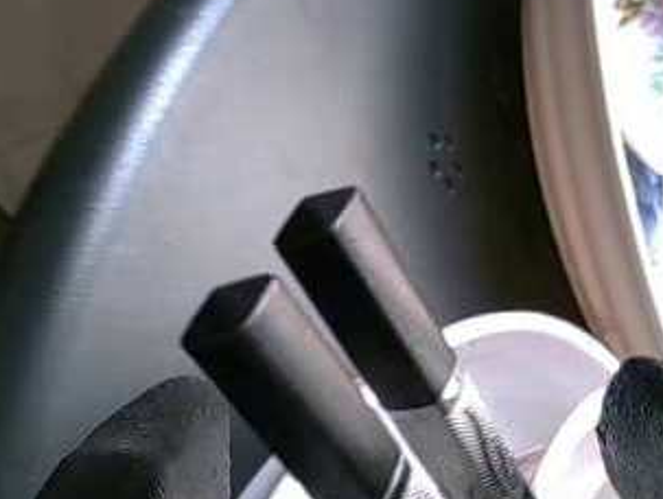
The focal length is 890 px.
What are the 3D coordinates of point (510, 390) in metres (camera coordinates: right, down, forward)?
(0.037, 0.029, 0.179)

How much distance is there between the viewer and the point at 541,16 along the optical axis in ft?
0.81

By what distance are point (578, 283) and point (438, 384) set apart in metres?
0.17

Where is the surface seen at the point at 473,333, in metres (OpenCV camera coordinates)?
(0.026, 0.016, 0.160)

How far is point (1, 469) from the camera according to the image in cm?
11.4

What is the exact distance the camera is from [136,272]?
0.14 metres

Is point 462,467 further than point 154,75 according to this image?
No

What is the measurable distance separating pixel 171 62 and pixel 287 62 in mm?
29

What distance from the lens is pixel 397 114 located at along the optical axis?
20.4 cm

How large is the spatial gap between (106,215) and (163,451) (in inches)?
2.34

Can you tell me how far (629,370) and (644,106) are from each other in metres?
0.19

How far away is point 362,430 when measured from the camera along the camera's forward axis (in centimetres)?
8.3

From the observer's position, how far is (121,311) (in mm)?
135

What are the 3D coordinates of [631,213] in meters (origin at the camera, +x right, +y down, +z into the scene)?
(0.075, -0.009, 0.224)

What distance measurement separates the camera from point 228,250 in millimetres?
156

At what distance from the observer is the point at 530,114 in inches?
9.90

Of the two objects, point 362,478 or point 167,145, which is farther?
point 167,145

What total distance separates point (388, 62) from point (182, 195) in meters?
0.07

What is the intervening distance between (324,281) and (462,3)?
16.2cm

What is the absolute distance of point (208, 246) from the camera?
0.15 meters
